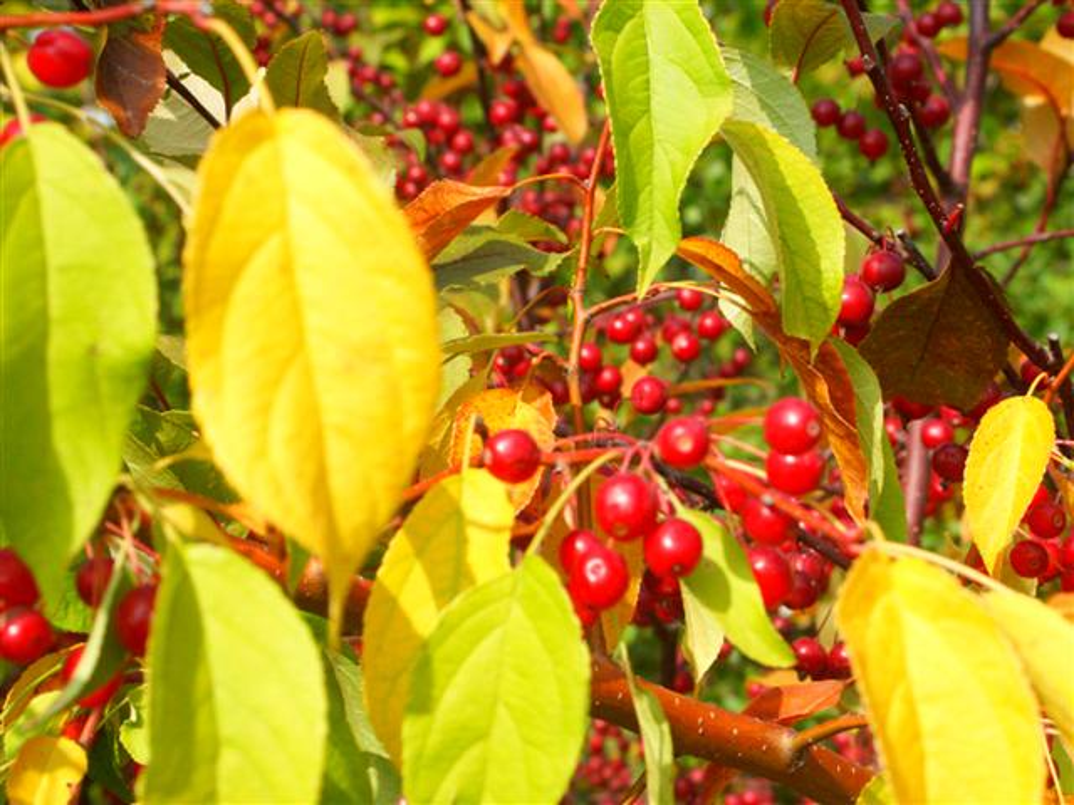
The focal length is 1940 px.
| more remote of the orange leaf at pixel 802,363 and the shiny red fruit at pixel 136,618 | the orange leaf |
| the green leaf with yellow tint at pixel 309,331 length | 2 inches |
